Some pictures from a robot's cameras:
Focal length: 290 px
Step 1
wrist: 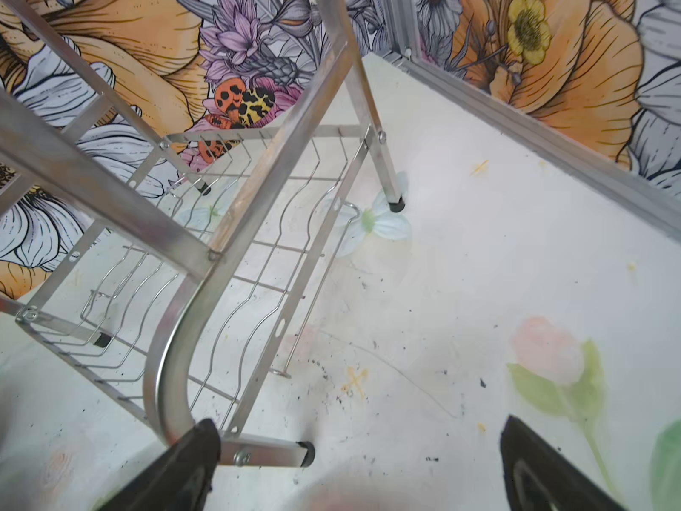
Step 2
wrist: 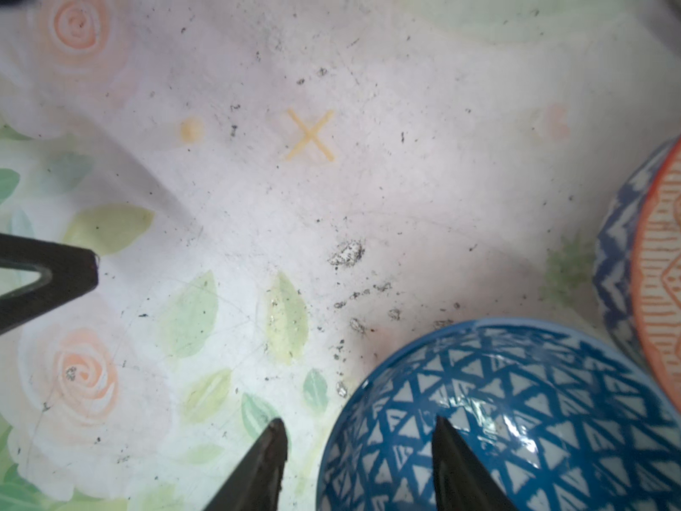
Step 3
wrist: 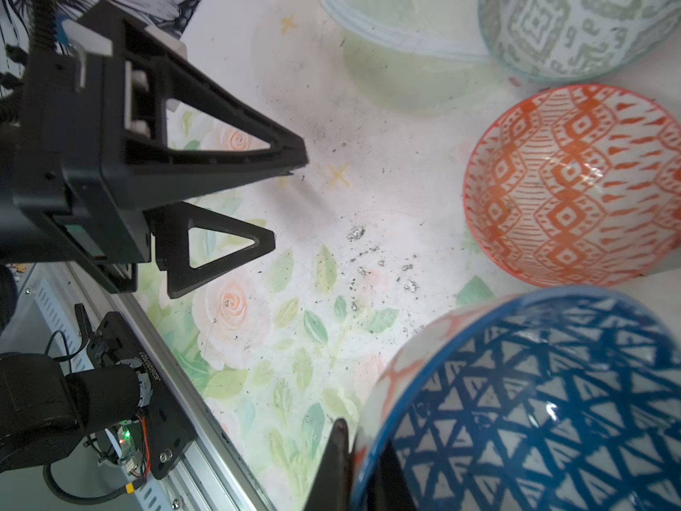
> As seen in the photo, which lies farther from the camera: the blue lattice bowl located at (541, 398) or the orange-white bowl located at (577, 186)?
the orange-white bowl
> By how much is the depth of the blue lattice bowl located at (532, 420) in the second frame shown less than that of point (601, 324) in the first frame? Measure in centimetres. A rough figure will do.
7 centimetres
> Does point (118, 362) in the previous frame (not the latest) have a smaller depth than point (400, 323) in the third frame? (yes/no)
yes
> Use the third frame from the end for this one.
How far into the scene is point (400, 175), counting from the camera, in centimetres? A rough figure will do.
roughly 32 centimetres
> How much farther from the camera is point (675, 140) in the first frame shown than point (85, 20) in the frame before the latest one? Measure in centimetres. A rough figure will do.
6 centimetres
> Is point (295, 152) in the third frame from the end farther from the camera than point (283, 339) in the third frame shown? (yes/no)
no
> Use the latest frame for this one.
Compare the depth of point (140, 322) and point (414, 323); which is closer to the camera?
point (414, 323)
